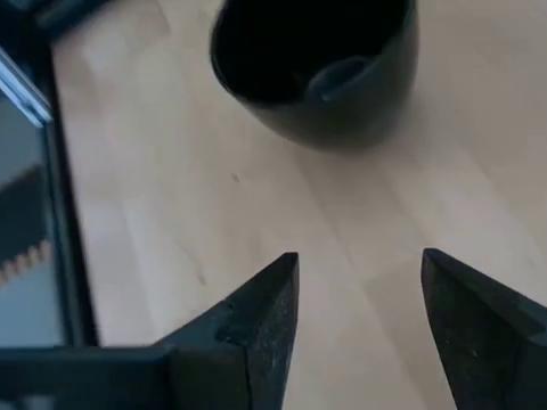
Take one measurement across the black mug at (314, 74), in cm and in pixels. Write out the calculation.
True size ≈ 10.3 cm
Edges: (215, 74), (414, 74)
Size in pixels = 414 - 215 = 199 px
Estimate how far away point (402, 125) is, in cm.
24.1
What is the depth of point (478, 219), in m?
0.21
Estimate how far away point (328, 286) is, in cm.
22.2
